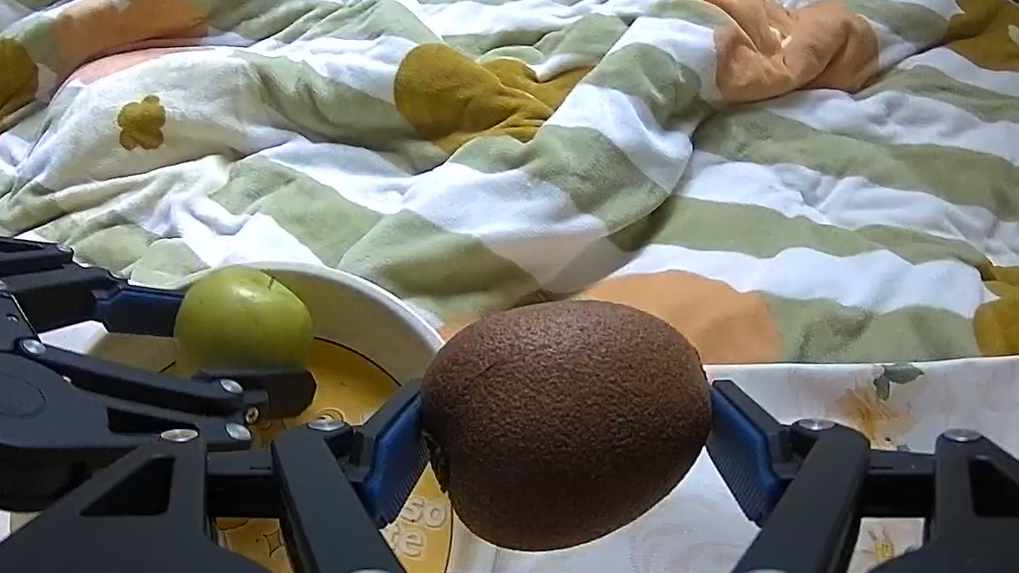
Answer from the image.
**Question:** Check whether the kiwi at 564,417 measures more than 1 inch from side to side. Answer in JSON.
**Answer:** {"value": true}

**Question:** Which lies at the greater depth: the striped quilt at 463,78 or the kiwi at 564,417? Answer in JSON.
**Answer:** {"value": "striped quilt"}

